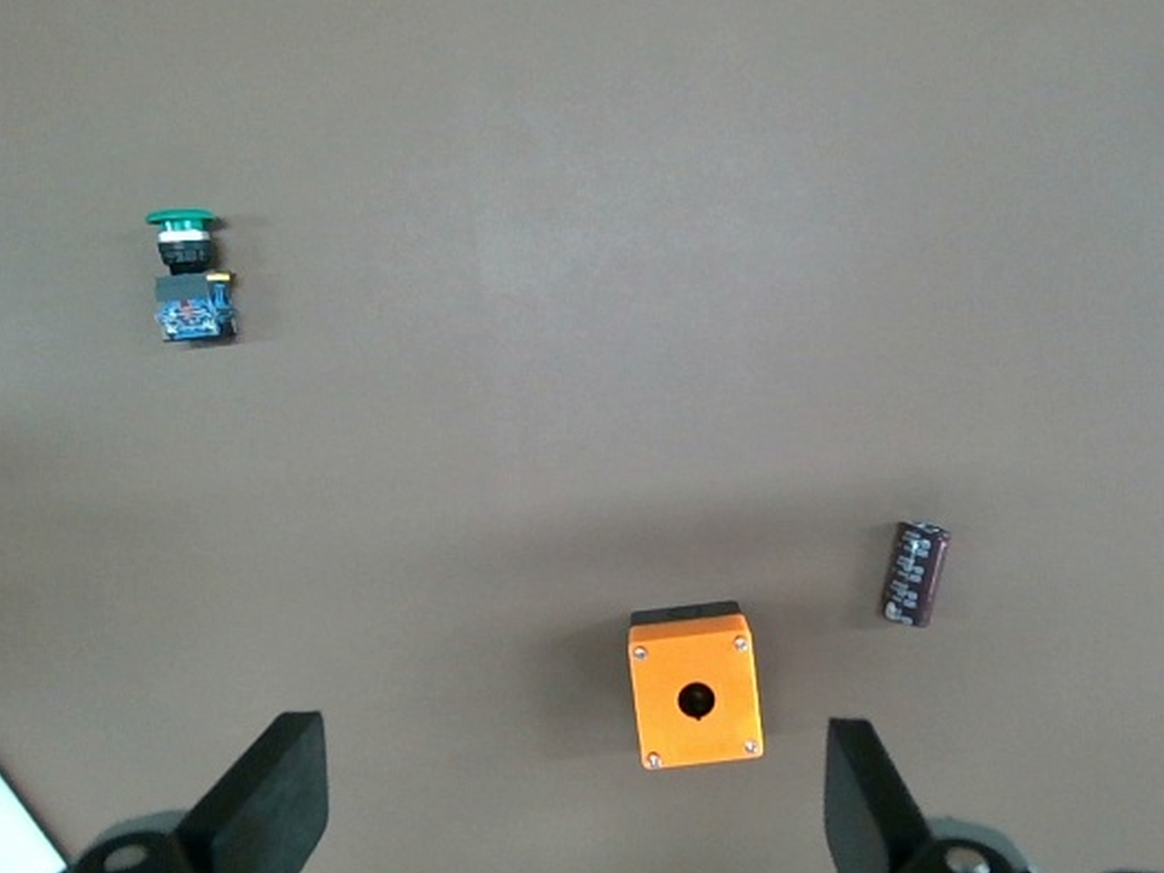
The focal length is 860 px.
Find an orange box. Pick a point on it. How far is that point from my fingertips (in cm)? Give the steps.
Where the fingertips would meet: at (584, 739), depth ≈ 16.4 cm
Orange box: at (691, 651), depth ≈ 49.9 cm
Forward = object depth - fingertip depth = 49.9 - 16.4 = 33.5 cm
Right of the fingertips ≈ 4.0 cm
Down from the fingertips ≈ 7.0 cm
Straight-line distance = sqrt(forward^2 + right^2 + down^2) = sqrt(33.5^2 + 4.0^2 + 7.0^2) = 34.5 cm
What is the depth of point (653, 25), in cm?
52.5
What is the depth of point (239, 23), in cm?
52.6
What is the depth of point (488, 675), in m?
0.565
